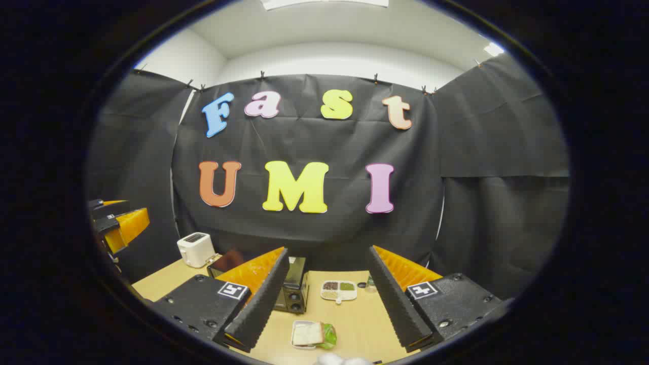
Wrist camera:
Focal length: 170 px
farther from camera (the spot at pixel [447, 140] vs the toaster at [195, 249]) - the spot at pixel [447, 140]
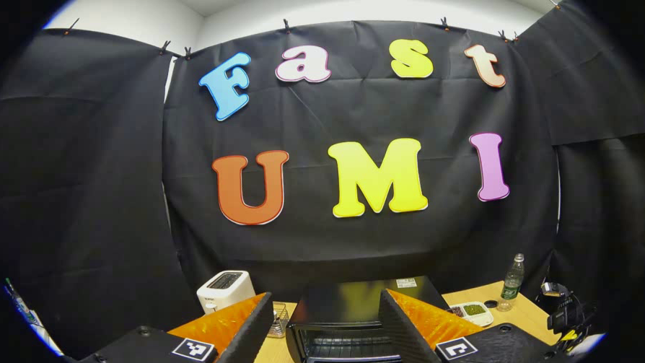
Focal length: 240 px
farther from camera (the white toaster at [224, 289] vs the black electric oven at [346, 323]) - the white toaster
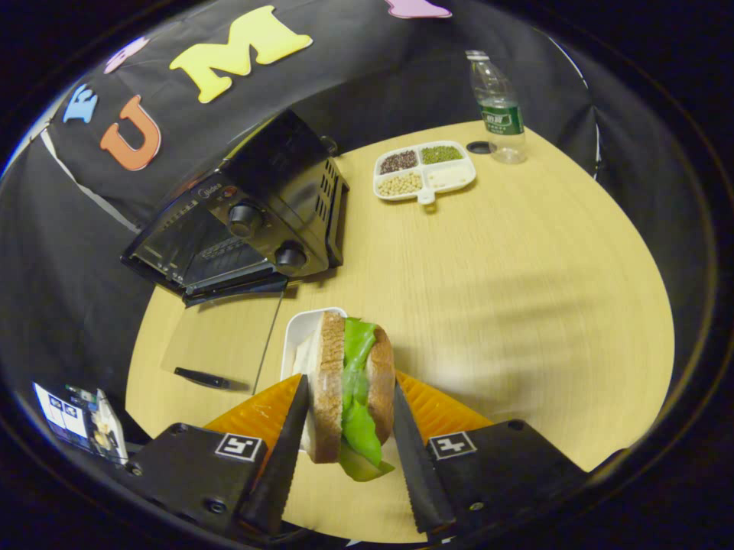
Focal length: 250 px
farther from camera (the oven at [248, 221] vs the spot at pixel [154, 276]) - the spot at pixel [154, 276]
